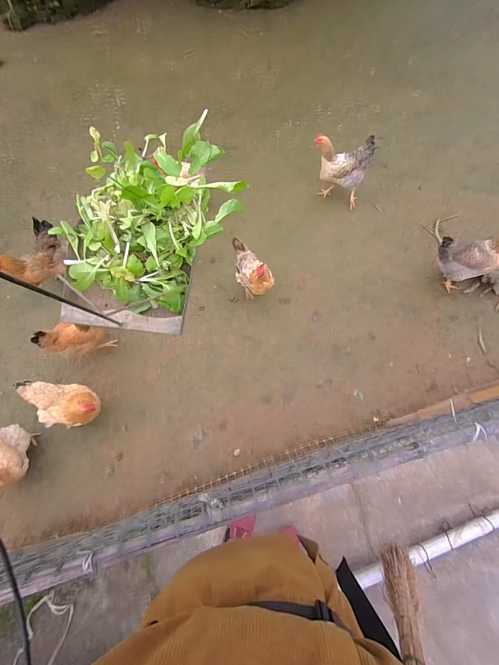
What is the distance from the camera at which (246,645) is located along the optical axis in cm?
21.1

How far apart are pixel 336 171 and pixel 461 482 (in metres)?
1.84

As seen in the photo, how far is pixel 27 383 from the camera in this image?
1.34 m

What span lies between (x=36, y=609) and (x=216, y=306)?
4.810 feet

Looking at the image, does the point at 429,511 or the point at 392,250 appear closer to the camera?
the point at 429,511

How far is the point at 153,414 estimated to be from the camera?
1520 mm

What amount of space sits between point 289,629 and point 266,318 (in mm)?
1550

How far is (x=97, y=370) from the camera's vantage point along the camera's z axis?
1677 millimetres

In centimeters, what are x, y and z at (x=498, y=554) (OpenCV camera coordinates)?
(93.4, 83.3, 109.9)

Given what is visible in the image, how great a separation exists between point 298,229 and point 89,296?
1.60 meters

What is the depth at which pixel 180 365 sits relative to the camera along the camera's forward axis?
1.65m

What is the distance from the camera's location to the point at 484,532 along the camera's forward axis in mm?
1094

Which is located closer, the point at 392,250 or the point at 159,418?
the point at 159,418

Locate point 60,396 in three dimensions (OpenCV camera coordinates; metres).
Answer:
(-0.862, 0.293, 1.340)

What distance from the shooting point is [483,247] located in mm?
1554

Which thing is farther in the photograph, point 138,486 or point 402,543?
point 138,486

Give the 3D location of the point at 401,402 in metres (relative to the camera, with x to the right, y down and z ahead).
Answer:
(0.791, 0.366, 1.528)

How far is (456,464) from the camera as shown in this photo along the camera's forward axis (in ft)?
4.10

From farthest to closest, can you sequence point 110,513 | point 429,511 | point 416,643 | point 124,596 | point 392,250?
1. point 392,250
2. point 110,513
3. point 429,511
4. point 124,596
5. point 416,643

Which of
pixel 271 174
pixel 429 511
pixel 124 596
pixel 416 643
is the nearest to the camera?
pixel 416 643

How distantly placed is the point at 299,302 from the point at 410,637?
4.760 feet

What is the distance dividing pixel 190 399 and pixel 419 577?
1.17 meters

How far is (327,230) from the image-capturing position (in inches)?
79.39
